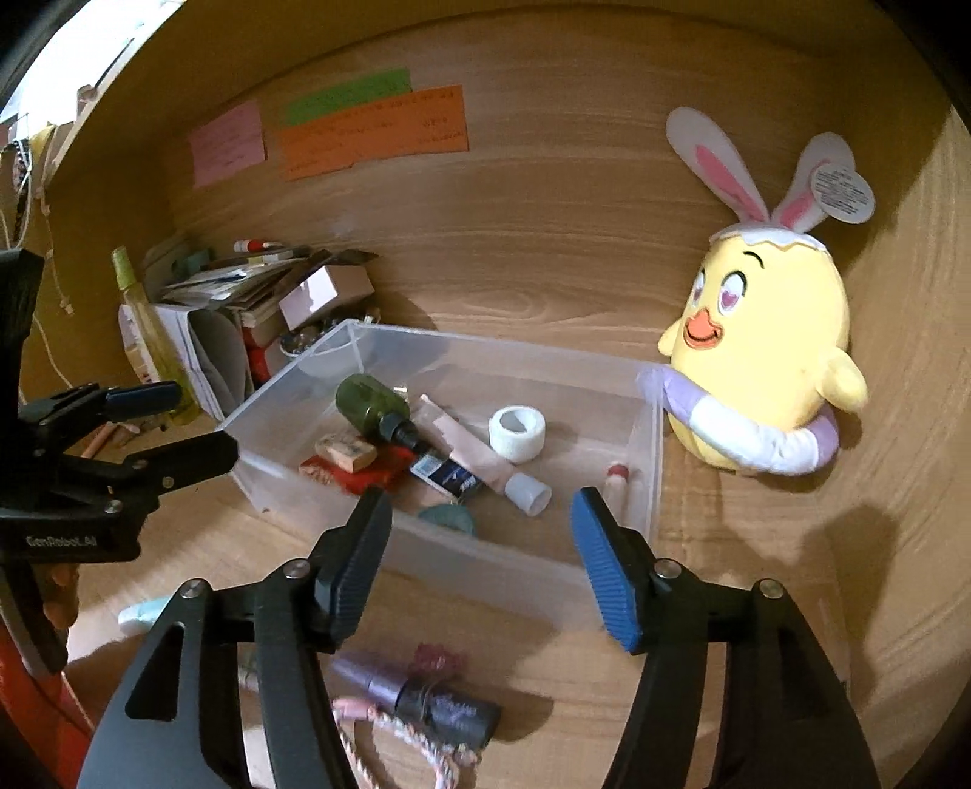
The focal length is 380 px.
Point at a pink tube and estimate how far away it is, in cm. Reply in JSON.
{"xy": [479, 462], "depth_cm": 25.8}
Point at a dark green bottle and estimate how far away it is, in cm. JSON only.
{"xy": [370, 404], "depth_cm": 27.1}
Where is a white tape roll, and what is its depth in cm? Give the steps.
Pixel: (517, 433)
Edges: (488, 435), (544, 435)
Apparent span = 544 − 488 = 56 px
Physical span ≈ 4.0 cm
Distance = focal length × physical span / apparent span = 380 × 4.0 / 56 = 27.1 cm
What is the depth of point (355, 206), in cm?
33.2
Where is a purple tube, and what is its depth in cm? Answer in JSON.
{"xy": [419, 698], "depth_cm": 12.7}
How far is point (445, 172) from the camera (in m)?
0.293
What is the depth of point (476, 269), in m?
0.347
